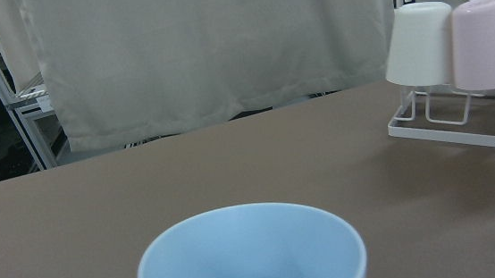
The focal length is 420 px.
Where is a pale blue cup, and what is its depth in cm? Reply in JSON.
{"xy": [262, 272], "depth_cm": 19.0}
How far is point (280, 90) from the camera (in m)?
1.304
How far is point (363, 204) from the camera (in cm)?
44.4
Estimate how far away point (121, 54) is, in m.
1.207
